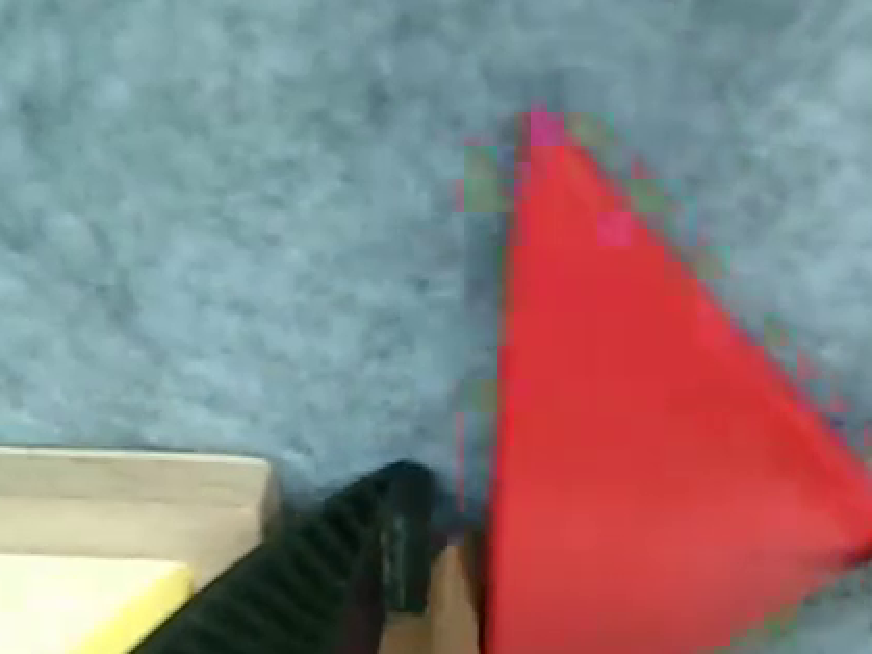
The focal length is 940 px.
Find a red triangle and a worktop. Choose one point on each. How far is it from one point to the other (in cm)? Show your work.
Red triangle: pixel (652, 417), depth ~ 10.0 cm
Worktop: pixel (113, 63), depth ~ 8.5 cm
Offset across the image ~ 6.1 cm
Depth offset = 10.0 - 8.5 = 1.5 cm
Straight-line distance = sqrt(offset across the image**2 + depth offset**2) = sqrt(6.1**2 + 1.5**2) = 6.3 cm
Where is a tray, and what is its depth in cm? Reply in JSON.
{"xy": [30, 475], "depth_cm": 10.8}
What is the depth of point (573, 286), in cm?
9.2
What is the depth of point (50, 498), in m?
0.105
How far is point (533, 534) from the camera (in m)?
0.107
